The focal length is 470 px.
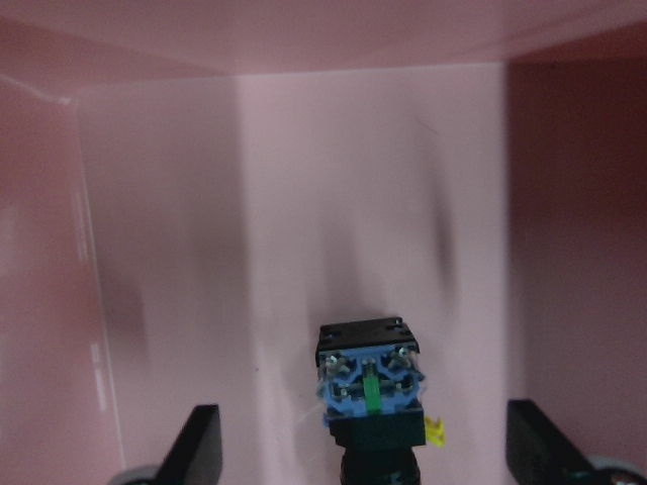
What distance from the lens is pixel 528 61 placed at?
0.17m

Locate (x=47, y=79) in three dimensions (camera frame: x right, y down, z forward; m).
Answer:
(-0.092, -0.054, 0.154)

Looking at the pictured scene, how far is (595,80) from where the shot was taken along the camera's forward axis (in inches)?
6.68

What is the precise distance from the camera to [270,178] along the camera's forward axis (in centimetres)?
17.5

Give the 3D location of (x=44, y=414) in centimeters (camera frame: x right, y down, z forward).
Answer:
(-9.1, 5.6, 15.2)

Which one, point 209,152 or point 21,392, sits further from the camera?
point 209,152

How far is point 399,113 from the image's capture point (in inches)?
6.75

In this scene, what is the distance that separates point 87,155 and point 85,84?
0.082ft

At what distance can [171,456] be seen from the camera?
4.55 inches

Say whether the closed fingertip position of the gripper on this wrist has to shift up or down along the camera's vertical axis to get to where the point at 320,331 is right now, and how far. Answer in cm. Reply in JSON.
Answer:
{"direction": "up", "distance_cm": 2.5}

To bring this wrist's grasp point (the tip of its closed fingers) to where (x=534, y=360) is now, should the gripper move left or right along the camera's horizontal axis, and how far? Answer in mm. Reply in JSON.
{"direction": "right", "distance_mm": 70}

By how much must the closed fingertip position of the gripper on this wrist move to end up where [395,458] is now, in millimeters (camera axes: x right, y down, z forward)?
(12, 16, 0)

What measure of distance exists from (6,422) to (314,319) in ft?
0.34

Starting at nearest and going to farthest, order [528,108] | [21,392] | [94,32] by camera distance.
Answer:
[94,32] → [21,392] → [528,108]

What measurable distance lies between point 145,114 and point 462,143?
117 millimetres

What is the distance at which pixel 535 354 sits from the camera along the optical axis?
7.23 inches

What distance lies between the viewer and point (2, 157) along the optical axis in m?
0.14

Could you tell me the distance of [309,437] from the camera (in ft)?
0.62

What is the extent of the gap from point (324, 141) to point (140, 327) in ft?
0.33

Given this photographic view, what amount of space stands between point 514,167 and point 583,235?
0.04 metres

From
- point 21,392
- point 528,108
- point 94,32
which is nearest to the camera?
point 94,32

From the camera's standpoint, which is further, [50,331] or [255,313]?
[255,313]

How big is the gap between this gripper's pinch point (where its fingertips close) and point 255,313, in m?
0.05

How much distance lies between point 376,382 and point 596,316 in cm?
9.3

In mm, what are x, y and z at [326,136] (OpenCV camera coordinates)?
(0, -39, 173)

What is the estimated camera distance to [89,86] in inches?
6.65
